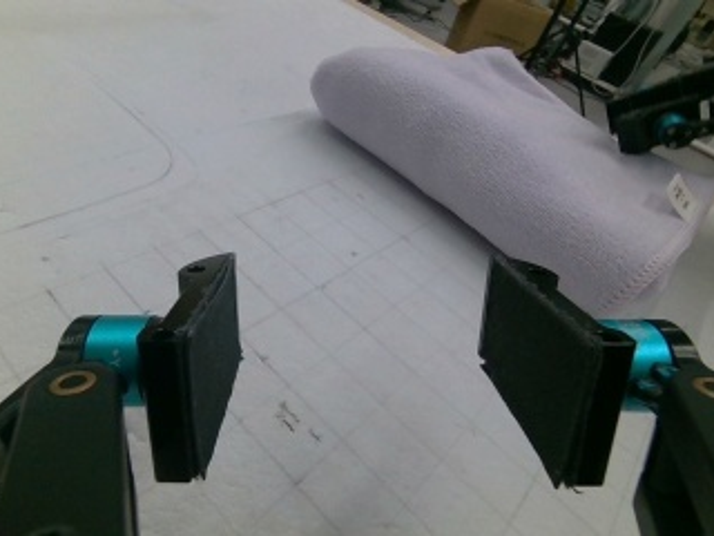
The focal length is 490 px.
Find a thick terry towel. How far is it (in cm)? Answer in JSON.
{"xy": [454, 117], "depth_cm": 22.8}
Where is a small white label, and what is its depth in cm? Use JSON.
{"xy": [683, 202], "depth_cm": 24.4}
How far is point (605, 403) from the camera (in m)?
0.070
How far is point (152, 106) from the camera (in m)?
0.250
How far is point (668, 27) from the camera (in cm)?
273.3
